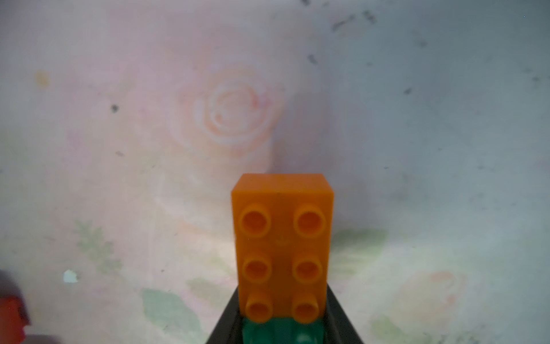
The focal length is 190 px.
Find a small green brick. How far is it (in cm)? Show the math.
Position in the image: (281, 330)
Endpoints: (242, 330), (324, 330)
Size in the image = 324 − 242 = 82 px
Physical size ≈ 3.1 cm
Depth = focal length × physical size ÷ size in the image = 190 × 3.1 ÷ 82 = 7.2 cm
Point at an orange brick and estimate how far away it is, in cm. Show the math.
Position in the image: (281, 204)
Endpoints: (235, 248), (329, 249)
Size in the image = √((329 − 235)² + (249 − 248)²) = 94 px
Physical size ≈ 3.2 cm
Depth = focal length × physical size ÷ size in the image = 190 × 3.2 ÷ 94 = 6.5 cm
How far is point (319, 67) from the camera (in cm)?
8.5
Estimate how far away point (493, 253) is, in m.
0.109
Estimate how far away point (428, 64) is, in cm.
8.4
